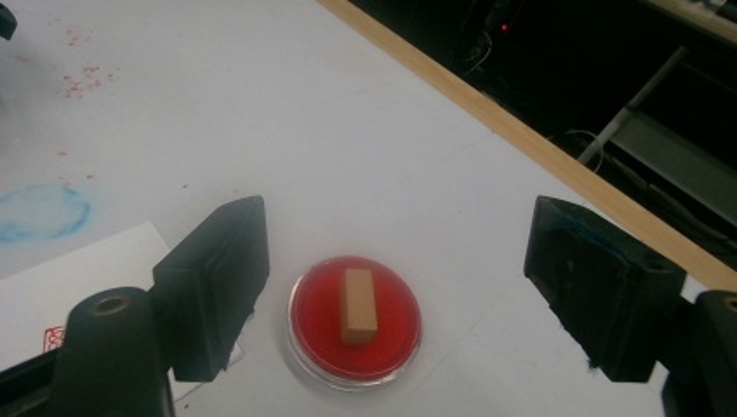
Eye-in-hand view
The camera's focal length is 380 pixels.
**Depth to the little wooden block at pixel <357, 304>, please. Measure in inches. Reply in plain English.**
Its depth is about 7.6 inches.

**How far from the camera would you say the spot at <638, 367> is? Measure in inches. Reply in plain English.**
Approximately 2.7 inches.

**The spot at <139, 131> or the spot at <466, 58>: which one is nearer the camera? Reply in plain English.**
The spot at <139, 131> is nearer.

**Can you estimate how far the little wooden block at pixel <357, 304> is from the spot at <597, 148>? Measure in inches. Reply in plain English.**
approx 65.6 inches

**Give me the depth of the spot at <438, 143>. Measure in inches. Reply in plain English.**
The camera is 15.0 inches from the spot at <438, 143>.

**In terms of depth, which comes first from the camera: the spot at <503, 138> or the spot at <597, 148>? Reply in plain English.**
The spot at <503, 138>.

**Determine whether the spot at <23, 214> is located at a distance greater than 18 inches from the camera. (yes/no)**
No

